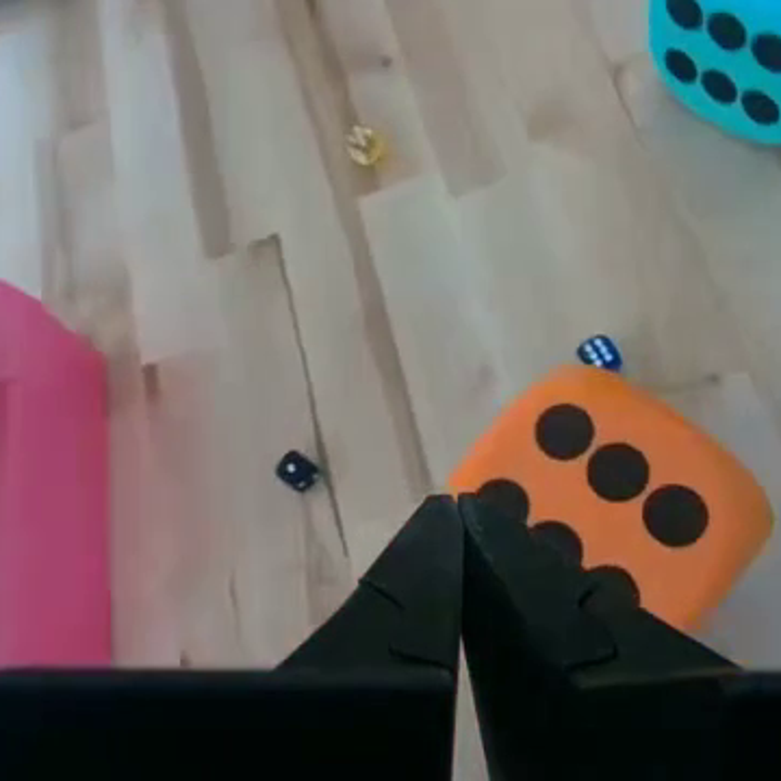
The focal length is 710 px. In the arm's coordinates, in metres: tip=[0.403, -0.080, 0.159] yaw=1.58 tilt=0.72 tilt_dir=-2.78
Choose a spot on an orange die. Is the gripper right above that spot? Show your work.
Orange die: pixel (617, 510)
Where the gripper would land: (558, 581)
Gap right in the image ≈ 0.024 m
Gap up in the image ≈ 0.015 m
Image right, in the arm's axes = (cos(yaw), sin(yaw)) = (cos(1.58), sin(1.58)) = (-0.009, 1.000)
Image up, in the arm's axes = (-sin(yaw), cos(yaw)) = (-1.000, -0.009)
Move = gap right × image right + gap up × image up = 0.024 × (-0.009, 1.000) + 0.015 × (-1.000, -0.009) = (-0.015, 0.024) m
New position = tip + move = (0.403, -0.080) + (-0.015, 0.024) = (0.388, -0.056) m
Length of the move = √((-0.015)² + 0.024²) = 0.028 m
Lined up (within 0.02 m)? 0.028 ≥ 0.02, so no
